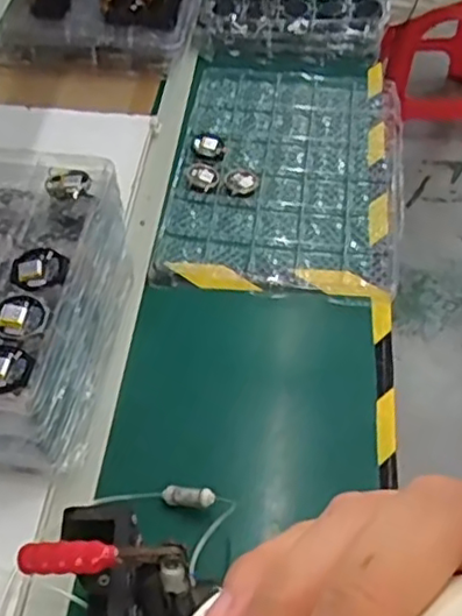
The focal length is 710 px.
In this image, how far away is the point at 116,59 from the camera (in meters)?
1.164

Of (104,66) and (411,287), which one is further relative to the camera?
(411,287)

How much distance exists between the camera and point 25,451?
0.638m

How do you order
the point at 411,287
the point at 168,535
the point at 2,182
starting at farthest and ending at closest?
1. the point at 411,287
2. the point at 2,182
3. the point at 168,535

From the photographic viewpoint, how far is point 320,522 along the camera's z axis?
15.5 centimetres

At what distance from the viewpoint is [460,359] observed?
5.715ft

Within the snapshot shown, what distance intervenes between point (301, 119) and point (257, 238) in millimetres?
259

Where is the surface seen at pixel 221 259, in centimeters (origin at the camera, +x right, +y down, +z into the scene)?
(-1.2, -6.2, 92.1)

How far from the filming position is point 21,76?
121.8 centimetres

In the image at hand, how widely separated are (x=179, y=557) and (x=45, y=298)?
322mm

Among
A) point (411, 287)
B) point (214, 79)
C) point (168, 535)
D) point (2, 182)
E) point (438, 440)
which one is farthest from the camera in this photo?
point (411, 287)

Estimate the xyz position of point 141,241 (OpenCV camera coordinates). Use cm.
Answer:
(-11.8, -8.6, 94.3)

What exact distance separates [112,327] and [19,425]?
0.218m

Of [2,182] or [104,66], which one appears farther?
[104,66]

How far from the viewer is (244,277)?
0.888 meters

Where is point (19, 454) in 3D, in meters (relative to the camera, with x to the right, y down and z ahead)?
(-0.194, 0.135, 0.644)

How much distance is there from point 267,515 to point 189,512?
77 mm

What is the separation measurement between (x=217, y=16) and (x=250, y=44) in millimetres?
92

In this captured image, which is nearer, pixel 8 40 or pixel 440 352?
pixel 8 40

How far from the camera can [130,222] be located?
976 millimetres

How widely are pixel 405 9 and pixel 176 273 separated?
143.3 centimetres

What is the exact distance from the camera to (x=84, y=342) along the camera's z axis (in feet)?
2.308

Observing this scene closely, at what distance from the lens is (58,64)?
1.196 metres
